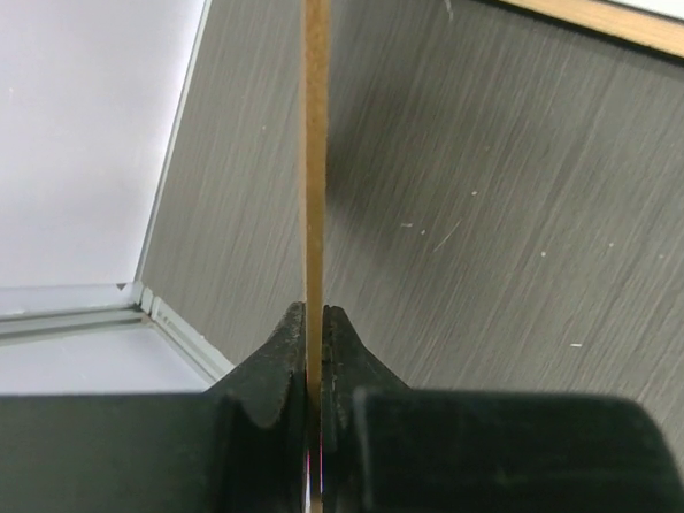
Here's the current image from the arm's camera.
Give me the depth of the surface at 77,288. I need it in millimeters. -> 684 mm
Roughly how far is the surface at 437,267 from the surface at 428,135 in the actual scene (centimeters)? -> 11.4 cm
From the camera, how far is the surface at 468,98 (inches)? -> 16.2 in
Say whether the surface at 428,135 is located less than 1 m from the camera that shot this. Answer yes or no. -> Yes
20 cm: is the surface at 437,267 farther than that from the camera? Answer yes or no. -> Yes
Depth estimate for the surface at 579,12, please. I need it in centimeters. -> 34.5 cm
